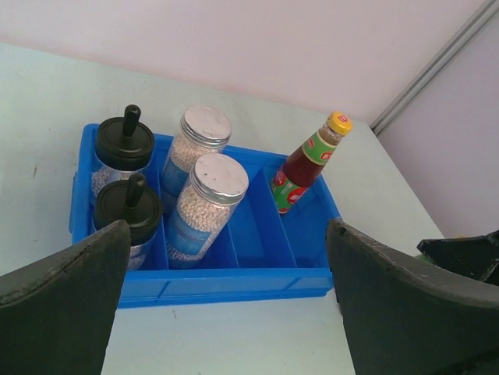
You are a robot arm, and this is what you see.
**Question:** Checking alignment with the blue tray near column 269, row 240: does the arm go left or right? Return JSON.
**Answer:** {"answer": "right"}

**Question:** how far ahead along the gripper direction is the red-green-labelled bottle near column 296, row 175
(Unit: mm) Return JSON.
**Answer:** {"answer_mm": 231}

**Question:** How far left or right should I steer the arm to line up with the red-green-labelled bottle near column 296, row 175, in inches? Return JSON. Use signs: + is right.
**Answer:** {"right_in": 3.7}

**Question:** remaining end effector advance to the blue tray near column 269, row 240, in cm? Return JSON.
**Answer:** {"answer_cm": 16.5}

